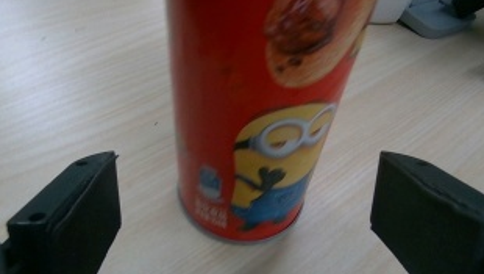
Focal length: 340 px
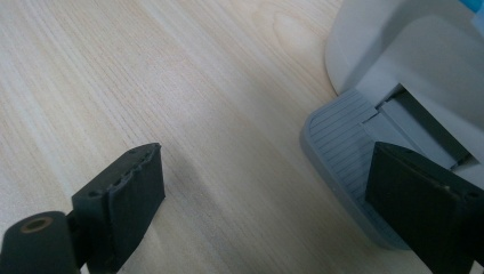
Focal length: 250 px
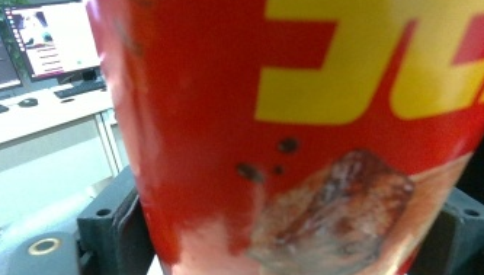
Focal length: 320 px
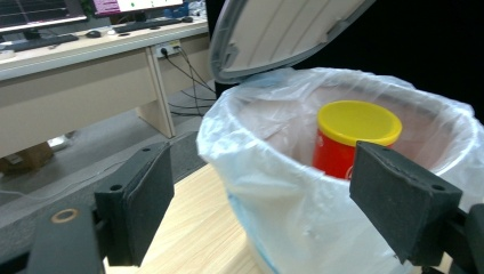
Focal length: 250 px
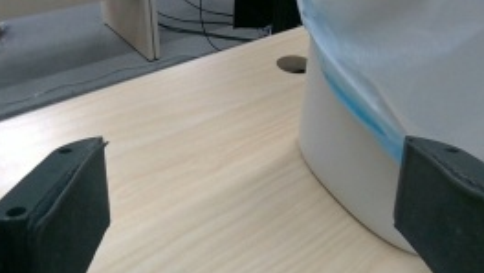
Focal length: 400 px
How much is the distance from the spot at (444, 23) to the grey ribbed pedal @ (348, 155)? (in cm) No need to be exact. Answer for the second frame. 6 centimeters.
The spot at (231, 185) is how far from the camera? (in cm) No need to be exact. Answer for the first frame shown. 14 centimeters.
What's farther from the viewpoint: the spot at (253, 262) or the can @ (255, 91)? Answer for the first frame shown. The spot at (253, 262).
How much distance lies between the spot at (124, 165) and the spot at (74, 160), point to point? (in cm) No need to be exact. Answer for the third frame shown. 25 centimeters.
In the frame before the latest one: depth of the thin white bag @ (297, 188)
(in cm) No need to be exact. 18 centimeters.
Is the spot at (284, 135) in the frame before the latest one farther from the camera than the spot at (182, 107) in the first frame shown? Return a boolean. True
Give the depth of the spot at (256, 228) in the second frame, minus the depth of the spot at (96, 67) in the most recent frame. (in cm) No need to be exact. -166 centimeters.
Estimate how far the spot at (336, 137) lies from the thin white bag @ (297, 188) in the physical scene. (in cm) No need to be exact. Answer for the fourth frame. 8 centimeters.
